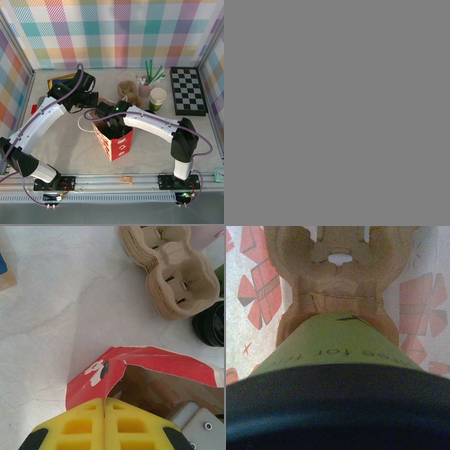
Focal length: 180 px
- Please compare the spot at pixel (136, 433) and the loose black lid located at (216, 323) and say which is nearer to the camera. Tell me briefly.
- The spot at pixel (136, 433) is the nearer one.
- Please compare the spot at pixel (117, 404) and the spot at pixel (170, 267) and say which is nearer to the camera. Tell me briefly.
- The spot at pixel (117, 404) is the nearer one.
- Please compare the spot at pixel (64, 435) and the spot at pixel (102, 238) and say which is nearer to the camera. Tell me briefly.
- The spot at pixel (64, 435) is the nearer one.
- At what distance from the camera does the spot at pixel (34, 263) appear (metres)? Tell me briefly.
- Close to 0.328 m.
